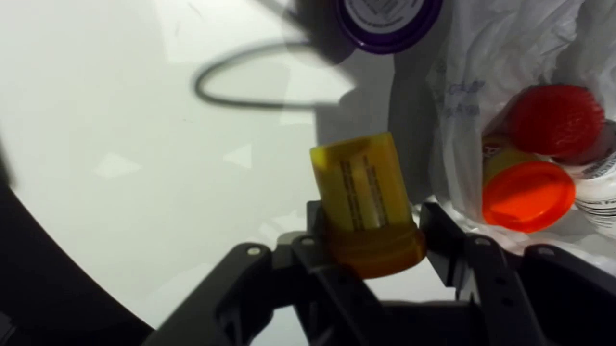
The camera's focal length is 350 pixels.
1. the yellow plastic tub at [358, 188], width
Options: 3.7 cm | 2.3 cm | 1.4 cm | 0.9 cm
3.7 cm
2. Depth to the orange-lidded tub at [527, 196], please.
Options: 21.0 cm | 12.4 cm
21.0 cm
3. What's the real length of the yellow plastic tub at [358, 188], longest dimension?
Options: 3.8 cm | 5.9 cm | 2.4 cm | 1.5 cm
5.9 cm
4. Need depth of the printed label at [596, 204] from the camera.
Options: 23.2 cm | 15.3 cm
23.2 cm
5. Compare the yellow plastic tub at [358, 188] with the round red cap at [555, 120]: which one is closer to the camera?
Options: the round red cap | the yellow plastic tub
the yellow plastic tub
